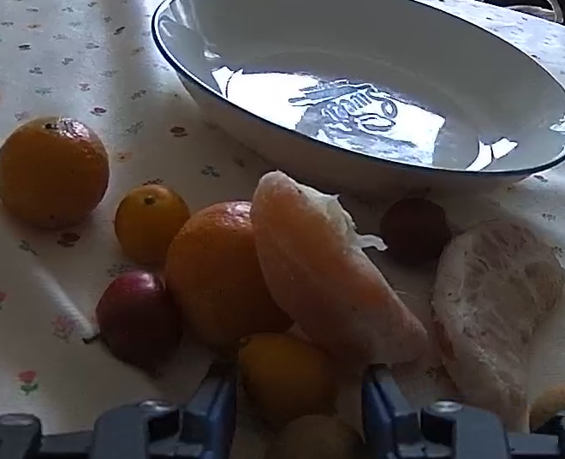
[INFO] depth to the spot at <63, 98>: 27.9 cm
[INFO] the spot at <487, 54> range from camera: 34.1 cm
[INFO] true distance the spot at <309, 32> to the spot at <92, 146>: 18.5 cm
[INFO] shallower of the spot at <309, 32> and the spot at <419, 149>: the spot at <419, 149>
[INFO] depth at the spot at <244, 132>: 23.3 cm
